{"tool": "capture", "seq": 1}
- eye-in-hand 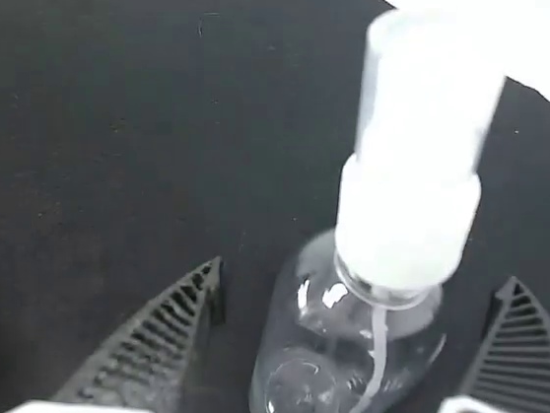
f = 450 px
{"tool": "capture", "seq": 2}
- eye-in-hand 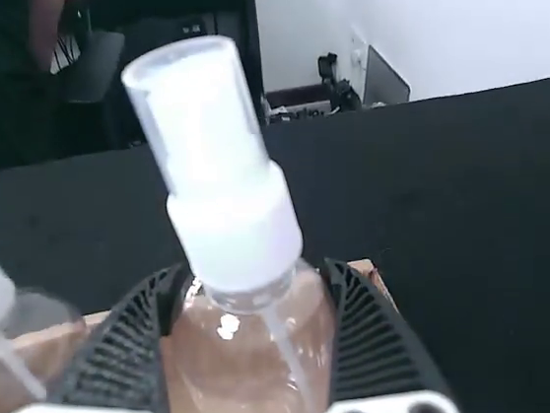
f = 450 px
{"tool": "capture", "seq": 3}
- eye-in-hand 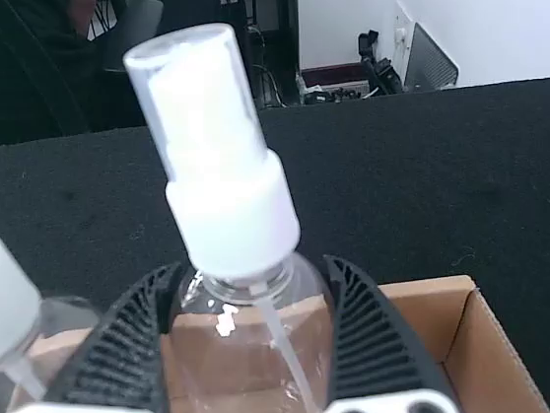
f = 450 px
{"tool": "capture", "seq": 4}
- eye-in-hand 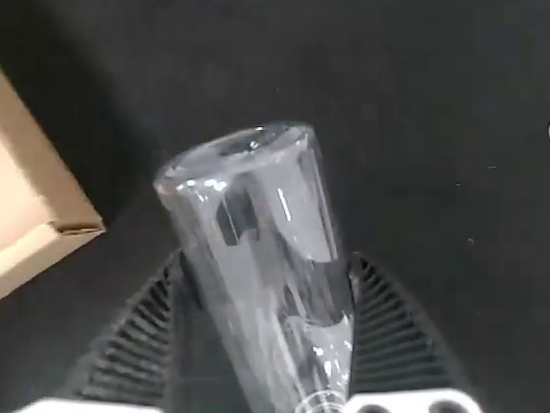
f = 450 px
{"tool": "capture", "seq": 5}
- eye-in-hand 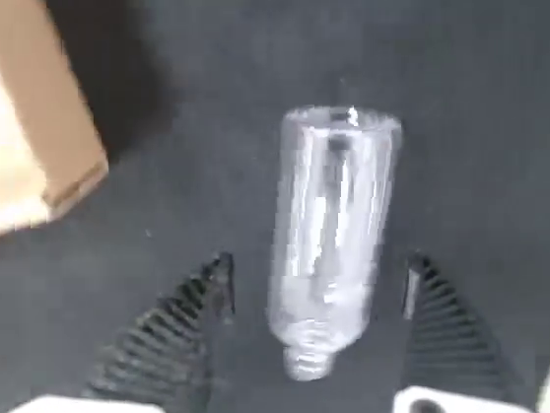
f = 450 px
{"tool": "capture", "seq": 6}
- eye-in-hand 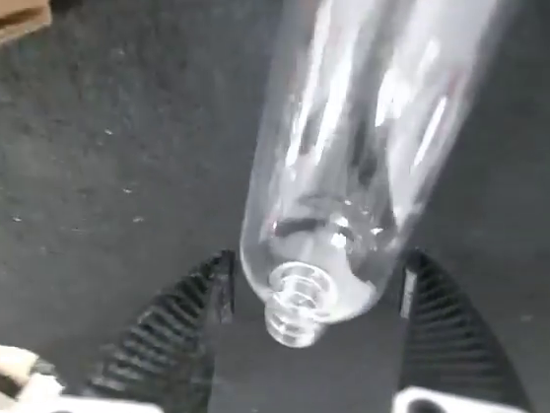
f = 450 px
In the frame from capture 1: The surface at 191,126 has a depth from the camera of 25.4 centimeters.
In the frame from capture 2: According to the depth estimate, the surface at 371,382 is 8.5 centimeters from the camera.
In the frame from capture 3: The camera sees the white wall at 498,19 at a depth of 81.8 centimeters.
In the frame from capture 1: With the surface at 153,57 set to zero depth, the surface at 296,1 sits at 5.3 centimeters.
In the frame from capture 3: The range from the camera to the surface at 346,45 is 167.0 centimeters.
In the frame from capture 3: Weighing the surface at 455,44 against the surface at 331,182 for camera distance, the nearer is the surface at 331,182.
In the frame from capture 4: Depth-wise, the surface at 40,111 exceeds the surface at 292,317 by 7.8 centimeters.
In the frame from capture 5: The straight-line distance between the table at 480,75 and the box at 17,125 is 15.6 centimeters.
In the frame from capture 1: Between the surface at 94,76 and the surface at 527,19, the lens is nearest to the surface at 94,76.
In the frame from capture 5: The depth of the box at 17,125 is 13.0 centimeters.
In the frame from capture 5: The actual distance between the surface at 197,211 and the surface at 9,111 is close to 7.9 centimeters.
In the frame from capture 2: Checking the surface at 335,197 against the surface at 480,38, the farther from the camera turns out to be the surface at 480,38.
